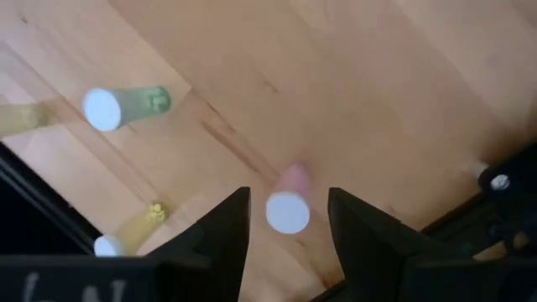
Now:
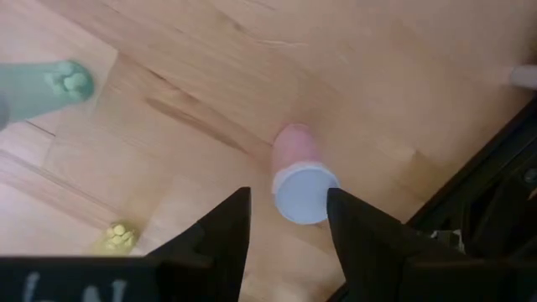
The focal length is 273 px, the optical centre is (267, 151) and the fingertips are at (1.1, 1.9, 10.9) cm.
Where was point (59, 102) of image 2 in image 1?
[147, 112]
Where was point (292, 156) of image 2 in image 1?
[289, 186]
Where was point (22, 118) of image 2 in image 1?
[128, 122]
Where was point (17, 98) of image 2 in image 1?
[129, 108]
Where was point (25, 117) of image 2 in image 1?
[129, 121]
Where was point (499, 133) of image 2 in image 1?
[454, 210]
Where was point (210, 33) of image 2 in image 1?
[254, 90]
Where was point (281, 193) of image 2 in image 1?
[271, 207]
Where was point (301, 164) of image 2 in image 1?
[290, 193]
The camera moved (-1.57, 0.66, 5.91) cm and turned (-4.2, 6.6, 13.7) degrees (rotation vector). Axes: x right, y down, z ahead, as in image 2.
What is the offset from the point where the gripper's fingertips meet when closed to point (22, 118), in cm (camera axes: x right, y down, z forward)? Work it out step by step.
In image 1: (128, 122)
Lens distortion: small
With the camera's turn undone = (128, 122) rotated by (4.2, -6.6, -13.7) degrees = (79, 139)
Disparity in x = 79 - 22 = 57 px
Pixels from centre = 79 - 267 = -188 px
Depth = (focal length × move right - pixels from centre × move ahead) / disparity = (273 × (-1.57) - (-188) × 5.91) / 57 = (-428.61 - (-1111.08)) / 57 = 682.47 / 57 = 12.0 cm
Right of the camera = (x - centre x) × depth / focal length = (22 - 267) × 12.0 / 273 = -10.8 cm
Down from the camera = (y - centre y) × depth / focal length = (118 - 151) × 12.0 / 273 = -1.5 cm
From the fingertips = (right, down, depth) - fingertips = (-10.8, -1.5, 12.0) - (1.1, 1.9, 10.9) = (-11.9, -3.4, 1.1) cm
Would the fingertips close on that exact spot? no
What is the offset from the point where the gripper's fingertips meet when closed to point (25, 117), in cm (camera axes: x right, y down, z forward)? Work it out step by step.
In image 1: (129, 121)
Lens distortion: small
With the camera's turn undone = (129, 121) rotated by (4.2, -6.6, -13.7) degrees = (80, 138)
Disparity in x = 80 - 25 = 55 px
Pixels from centre = 80 - 267 = -187 px
Depth = (focal length × move right - pixels from centre × move ahead) / disparity = (273 × (-1.57) - (-187) × 5.91) / 55 = (-428.61 - (-1105.17)) / 55 = 676.56 / 55 = 12.3 cm
Right of the camera = (x - centre x) × depth / focal length = (25 - 267) × 12.3 / 273 = -10.9 cm
Down from the camera = (y - centre y) × depth / focal length = (117 - 151) × 12.3 / 273 = -1.5 cm
From the fingertips = (right, down, depth) - fingertips = (-10.9, -1.5, 12.3) - (1.1, 1.9, 10.9) = (-12.0, -3.4, 1.4) cm
Would the fingertips close on that exact spot? no
